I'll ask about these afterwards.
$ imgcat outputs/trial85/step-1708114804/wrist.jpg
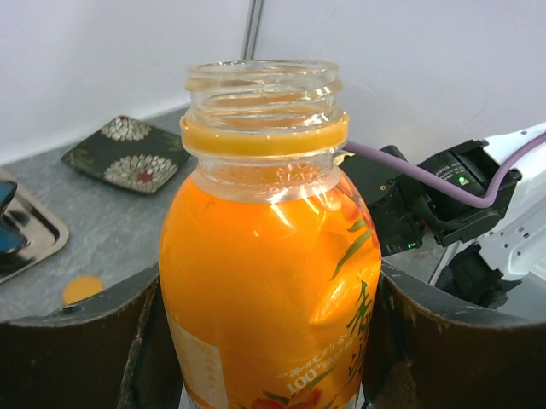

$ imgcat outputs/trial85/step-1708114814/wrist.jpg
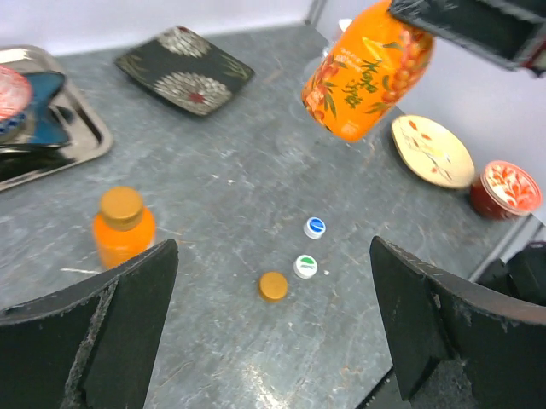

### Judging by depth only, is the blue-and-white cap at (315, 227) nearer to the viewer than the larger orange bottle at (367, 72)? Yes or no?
no

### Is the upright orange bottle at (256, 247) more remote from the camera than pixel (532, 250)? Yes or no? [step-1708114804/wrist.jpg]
no

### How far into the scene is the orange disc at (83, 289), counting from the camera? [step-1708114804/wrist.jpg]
approximately 35.2 cm

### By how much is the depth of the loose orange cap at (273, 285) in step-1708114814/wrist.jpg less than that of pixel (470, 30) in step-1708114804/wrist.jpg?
20.0 cm

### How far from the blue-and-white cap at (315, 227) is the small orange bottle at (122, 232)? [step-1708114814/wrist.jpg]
approximately 27.7 cm

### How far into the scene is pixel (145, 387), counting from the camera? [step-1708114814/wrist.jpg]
approximately 11.4 cm

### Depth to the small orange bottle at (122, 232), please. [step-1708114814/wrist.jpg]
approximately 33.6 cm

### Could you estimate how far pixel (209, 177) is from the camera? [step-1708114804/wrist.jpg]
approximately 8.4 cm

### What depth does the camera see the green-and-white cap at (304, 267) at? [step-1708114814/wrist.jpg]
approximately 47.2 cm

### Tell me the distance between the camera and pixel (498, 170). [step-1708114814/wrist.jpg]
approximately 66.9 cm

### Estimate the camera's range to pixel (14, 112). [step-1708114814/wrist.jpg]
approximately 40.6 cm

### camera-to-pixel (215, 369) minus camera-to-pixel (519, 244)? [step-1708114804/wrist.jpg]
approximately -37.2 cm

